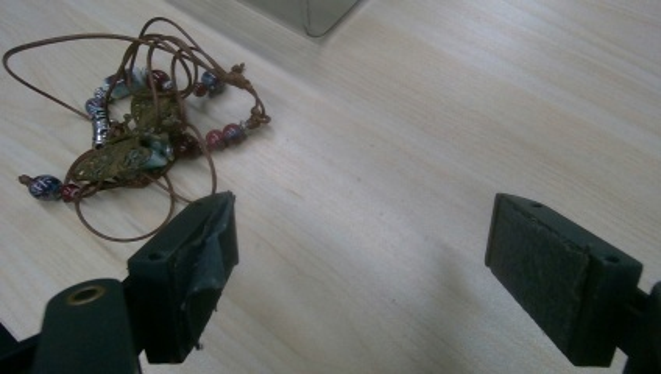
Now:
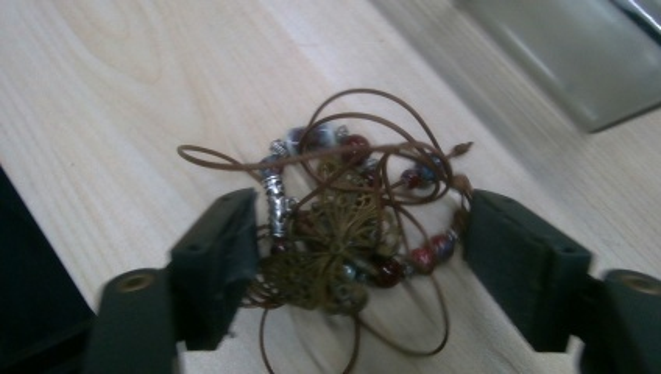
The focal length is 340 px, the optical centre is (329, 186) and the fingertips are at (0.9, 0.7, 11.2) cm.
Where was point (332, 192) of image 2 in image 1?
[137, 101]
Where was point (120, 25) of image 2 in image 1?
out of view
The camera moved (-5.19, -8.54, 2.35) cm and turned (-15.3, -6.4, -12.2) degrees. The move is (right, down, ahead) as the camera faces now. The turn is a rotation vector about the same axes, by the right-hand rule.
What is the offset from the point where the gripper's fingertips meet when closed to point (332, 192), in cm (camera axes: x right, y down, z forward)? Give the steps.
Match in image 1: (137, 101)
Lens distortion: small
Corrected for the turn = (137, 101) rotated by (15.3, 6.4, 12.2) degrees = (197, -36)
Shift in y = -36 - 192 = -228 px
Pixels from centre = -36 - 186 = -222 px
Depth = (focal length * move down - pixels from centre * move ahead) / shift = (340 * (-8.54) - (-222) * 2.35) / (-228) = (-2903.6 - (-521.7)) / (-228) = -2381.9 / (-228) = 10.4 cm
Right of the camera = (x - centre x) * depth / focal length = (332 - 329) * 10.4 / 340 = 0.1 cm
Down from the camera = (y - centre y) * depth / focal length = (192 - 186) * 10.4 / 340 = 0.2 cm
From the fingertips = (right, down, depth) - fingertips = (0.1, 0.2, 10.4) - (0.9, 0.7, 11.2) = (-0.8, -0.5, -0.8) cm
If I closed now, would that point be between the fingertips? yes
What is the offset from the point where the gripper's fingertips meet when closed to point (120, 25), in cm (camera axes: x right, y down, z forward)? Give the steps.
Match in image 1: out of view, so can't triangulate
Depth ~ 12.7 cm
Right of the camera = (x - centre x) * depth / focal length = (120 - 329) * 12.7 / 340 = -7.8 cm
Down from the camera = (y - centre y) * depth / focal length = (25 - 186) * 12.7 / 340 = -6.0 cm
From the fingertips = (right, down, depth) - fingertips = (-7.8, -6.0, 12.7) - (0.9, 0.7, 11.2) = (-8.7, -6.7, 1.5) cm
If I closed now, would that point be between the fingertips? no
